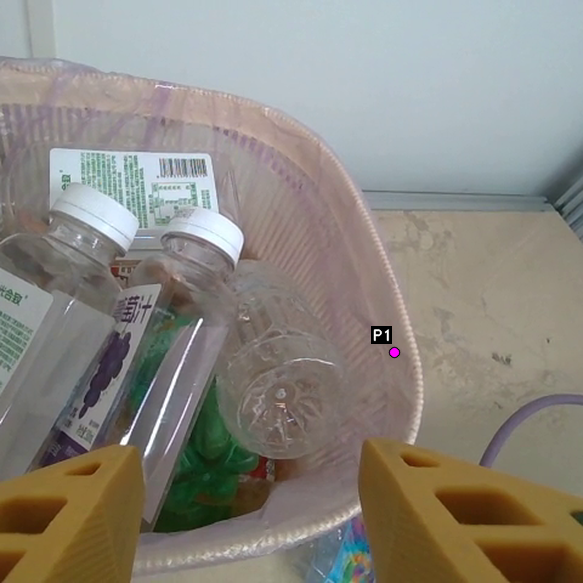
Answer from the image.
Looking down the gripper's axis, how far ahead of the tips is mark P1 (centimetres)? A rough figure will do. 11 centimeters
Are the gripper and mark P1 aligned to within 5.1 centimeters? No
